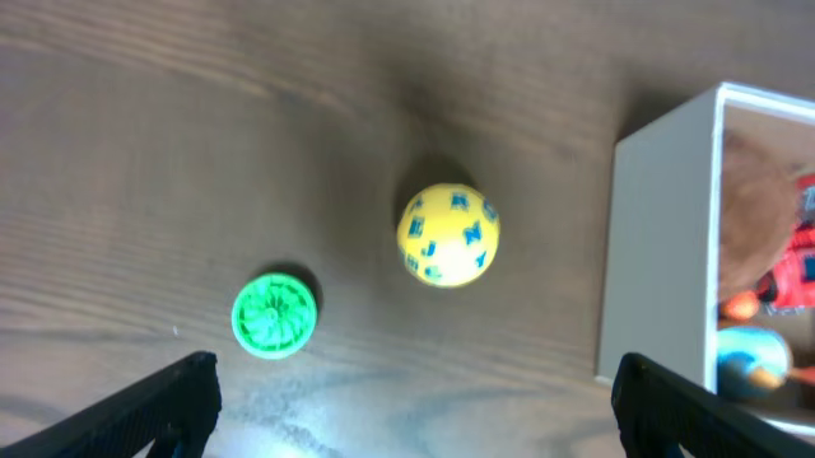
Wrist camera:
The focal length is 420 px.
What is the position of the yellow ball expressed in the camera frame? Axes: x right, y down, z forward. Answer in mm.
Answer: [23, 0, 241]
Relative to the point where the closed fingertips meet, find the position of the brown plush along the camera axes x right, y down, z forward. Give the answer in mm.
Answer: [212, -55, 152]
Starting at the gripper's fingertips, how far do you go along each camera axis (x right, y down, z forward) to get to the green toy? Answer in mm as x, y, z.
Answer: [-84, 13, 165]
